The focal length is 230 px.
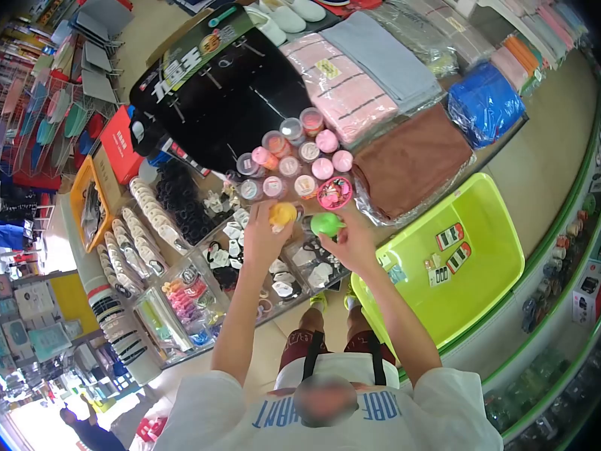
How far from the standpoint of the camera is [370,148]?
56.7cm

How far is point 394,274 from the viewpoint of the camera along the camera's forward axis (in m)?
0.84

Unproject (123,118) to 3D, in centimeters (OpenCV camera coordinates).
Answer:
(-69.6, -42.6, 64.1)

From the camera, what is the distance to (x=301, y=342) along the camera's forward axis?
657 millimetres

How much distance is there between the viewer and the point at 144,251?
698mm

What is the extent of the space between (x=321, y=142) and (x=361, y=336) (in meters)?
0.65

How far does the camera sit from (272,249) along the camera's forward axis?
0.44 m

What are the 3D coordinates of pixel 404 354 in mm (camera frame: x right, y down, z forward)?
(201, 246, 362)

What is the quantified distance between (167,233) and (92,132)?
230.5 centimetres

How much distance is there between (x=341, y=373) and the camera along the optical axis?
484 mm

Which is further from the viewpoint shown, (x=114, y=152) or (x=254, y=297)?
(x=114, y=152)

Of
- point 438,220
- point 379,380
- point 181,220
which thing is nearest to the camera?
point 379,380

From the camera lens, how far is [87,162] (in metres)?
0.70

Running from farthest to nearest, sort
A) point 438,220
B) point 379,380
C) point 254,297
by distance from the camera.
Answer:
point 438,220 → point 379,380 → point 254,297

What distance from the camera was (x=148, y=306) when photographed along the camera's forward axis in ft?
2.46

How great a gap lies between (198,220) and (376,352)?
64.7cm

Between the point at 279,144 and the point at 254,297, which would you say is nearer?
the point at 254,297

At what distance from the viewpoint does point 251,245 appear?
421 mm

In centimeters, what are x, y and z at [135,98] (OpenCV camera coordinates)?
(-48.4, -37.6, 47.6)

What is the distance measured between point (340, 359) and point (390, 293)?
28.4cm

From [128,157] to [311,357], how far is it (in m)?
0.90

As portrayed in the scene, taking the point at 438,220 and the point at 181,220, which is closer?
the point at 181,220

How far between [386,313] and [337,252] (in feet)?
0.50
